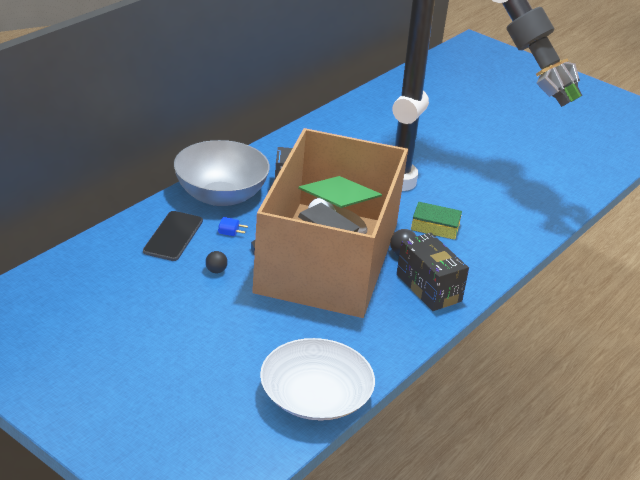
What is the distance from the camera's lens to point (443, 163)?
7.456 ft

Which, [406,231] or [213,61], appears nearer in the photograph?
[406,231]

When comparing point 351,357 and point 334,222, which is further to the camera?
point 334,222

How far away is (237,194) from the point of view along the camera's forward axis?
2014 millimetres

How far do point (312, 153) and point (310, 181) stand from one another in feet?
0.207

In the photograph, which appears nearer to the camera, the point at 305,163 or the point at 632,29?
the point at 305,163

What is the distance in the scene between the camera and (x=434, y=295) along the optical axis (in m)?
1.847

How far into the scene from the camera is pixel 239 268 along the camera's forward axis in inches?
75.63

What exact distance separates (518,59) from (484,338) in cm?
88.3

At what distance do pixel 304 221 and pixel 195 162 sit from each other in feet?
1.482

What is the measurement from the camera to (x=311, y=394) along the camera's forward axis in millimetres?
1669

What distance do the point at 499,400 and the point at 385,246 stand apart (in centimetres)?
117.4

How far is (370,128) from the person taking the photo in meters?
2.369

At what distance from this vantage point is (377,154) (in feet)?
6.535

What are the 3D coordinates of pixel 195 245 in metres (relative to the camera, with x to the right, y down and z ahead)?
(-0.229, 0.010, 1.966)

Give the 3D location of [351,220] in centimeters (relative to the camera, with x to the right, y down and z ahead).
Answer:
(5.8, -3.6, 195.7)

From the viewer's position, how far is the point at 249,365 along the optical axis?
1717 millimetres
